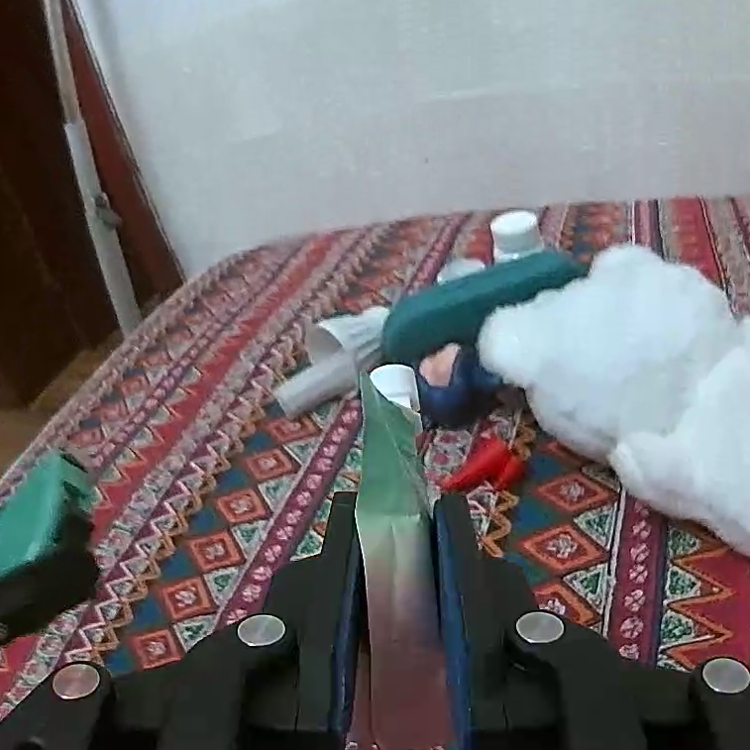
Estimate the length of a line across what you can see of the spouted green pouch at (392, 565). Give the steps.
Physical span ~ 1.2 cm
Edge pixels: (363, 567), (431, 563)
Span in the image = sqrt((431 - 363)**2 + (567 - 563)**2) = 68 px
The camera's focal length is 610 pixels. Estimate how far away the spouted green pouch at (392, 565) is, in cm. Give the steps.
Depth = focal length * physical span / span in the image = 610 * 1.2 / 68 = 10.8 cm
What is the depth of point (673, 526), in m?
0.303
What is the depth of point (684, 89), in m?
0.604
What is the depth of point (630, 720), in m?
0.057
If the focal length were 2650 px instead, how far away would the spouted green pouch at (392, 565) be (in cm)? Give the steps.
Depth = focal length * physical span / span in the image = 2650 * 1.2 / 68 = 46.8 cm
